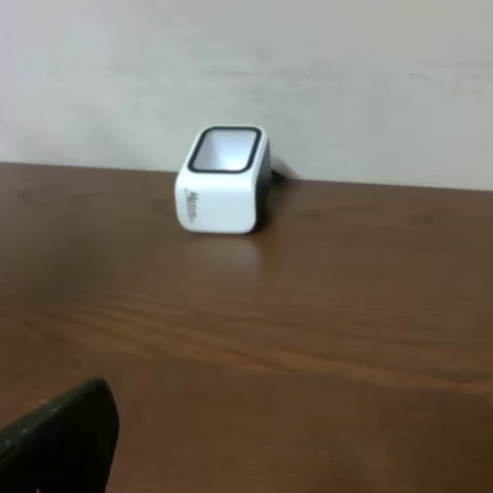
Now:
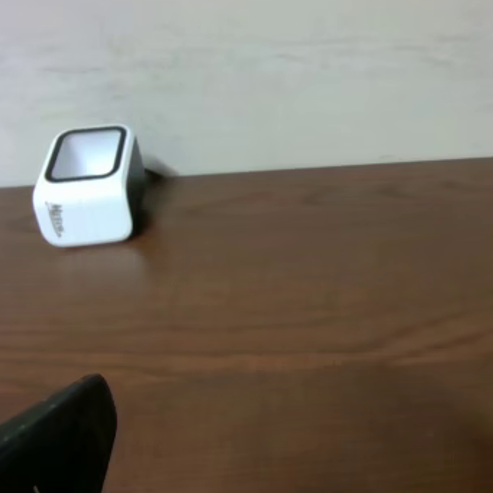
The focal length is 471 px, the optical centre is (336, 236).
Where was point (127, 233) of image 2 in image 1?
[251, 227]
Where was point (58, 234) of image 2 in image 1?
[191, 220]
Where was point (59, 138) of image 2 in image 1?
[204, 132]
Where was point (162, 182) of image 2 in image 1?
[284, 184]
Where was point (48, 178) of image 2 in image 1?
[190, 168]
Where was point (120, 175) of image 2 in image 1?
[252, 173]
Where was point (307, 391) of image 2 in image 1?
[406, 410]
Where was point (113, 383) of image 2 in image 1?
[226, 365]
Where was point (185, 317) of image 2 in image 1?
[295, 315]
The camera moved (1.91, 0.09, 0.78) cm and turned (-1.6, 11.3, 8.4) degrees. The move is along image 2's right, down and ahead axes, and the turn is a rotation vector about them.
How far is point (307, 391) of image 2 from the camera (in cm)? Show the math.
Same point in image 1: (406, 410)
Lens distortion: small
Without the rotation = (406, 410) rotated by (1.6, -11.3, -8.4) degrees = (336, 388)
Disparity in x = 336 − 307 = 29 px
Pixels from centre = 336 − 336 = 0 px
Depth = (focal length × move right − pixels from centre × move ahead) ÷ disparity = (471 × 1.91 − 0 × 0.78) ÷ 29 = (899.61 − 0) ÷ 29 = 899.61 ÷ 29 = 31.0 cm
